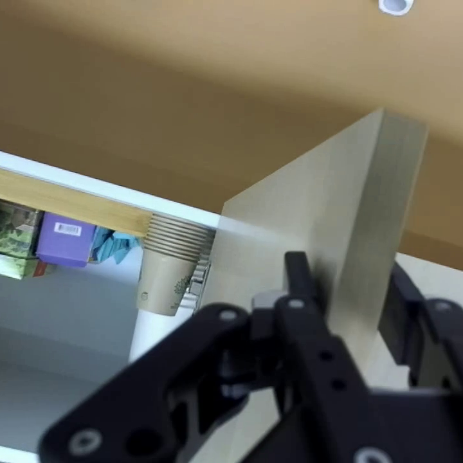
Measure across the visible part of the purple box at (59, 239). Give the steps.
Physical span ≈ 7.0 cm
Endpoints: (39, 235), (90, 247)
Span in pixels = √((90 − 39)² + (247 − 235)²) = 52 px
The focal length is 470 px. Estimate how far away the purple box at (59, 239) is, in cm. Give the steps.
Distance from the camera = focal length × physical span / span in pixels = 470 × 7.0 / 52 = 63.3 cm
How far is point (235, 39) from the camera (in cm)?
86.3
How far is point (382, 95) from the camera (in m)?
0.907
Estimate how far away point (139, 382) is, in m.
0.095
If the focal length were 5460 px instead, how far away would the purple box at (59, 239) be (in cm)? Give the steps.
Distance from the camera = focal length × physical span / span in pixels = 5460 × 7.0 / 52 = 735.0 cm
